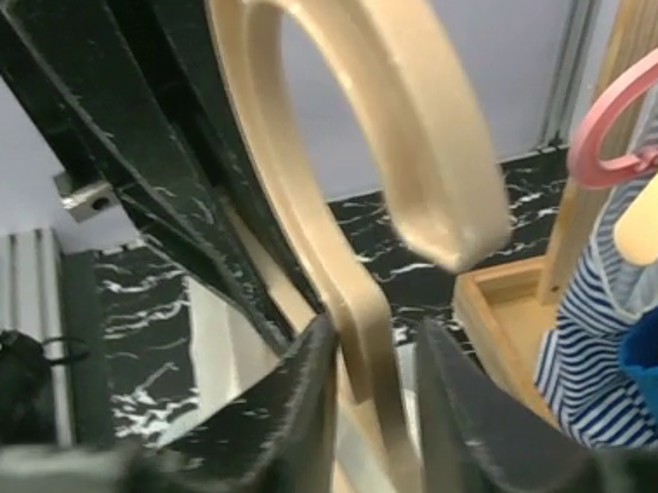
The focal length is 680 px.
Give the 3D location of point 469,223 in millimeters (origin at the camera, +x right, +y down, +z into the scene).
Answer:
(20, -3, 94)

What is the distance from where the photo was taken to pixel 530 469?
0.221ft

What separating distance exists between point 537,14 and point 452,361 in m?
0.881

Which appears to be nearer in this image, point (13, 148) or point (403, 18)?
point (403, 18)

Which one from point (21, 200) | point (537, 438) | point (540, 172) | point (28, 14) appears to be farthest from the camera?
point (540, 172)

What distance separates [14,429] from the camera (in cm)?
56.7

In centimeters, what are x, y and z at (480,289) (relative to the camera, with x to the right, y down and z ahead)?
(16.6, 4.7, 73.7)

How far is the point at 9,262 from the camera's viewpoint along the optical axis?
833 millimetres

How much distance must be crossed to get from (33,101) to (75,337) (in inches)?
24.42

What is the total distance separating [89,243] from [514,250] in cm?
53.4

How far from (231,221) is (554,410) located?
1.574 feet

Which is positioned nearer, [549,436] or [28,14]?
[549,436]

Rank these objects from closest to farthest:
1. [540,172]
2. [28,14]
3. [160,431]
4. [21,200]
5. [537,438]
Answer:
[537,438]
[28,14]
[160,431]
[21,200]
[540,172]

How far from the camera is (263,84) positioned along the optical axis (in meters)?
0.118

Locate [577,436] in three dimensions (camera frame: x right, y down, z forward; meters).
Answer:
(0.207, 0.158, 0.550)

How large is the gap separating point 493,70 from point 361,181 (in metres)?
0.240

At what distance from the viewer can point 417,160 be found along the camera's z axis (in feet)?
0.316

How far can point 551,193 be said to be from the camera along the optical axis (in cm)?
91.1

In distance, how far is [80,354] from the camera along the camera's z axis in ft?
2.255

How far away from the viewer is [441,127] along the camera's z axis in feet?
0.290

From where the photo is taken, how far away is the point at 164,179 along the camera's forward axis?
182mm

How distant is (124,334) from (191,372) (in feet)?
0.314

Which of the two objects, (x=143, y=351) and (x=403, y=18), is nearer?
(x=403, y=18)
